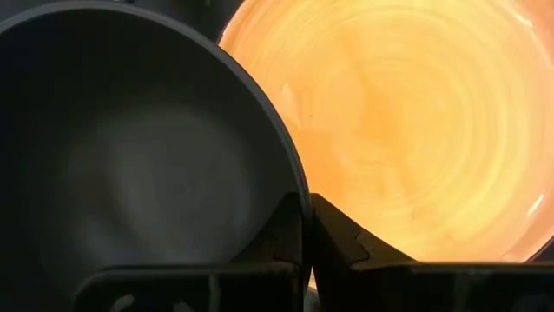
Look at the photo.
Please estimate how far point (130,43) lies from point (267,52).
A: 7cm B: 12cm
B
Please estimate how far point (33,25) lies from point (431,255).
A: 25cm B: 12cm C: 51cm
A
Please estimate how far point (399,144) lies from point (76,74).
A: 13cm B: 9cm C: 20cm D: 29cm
C
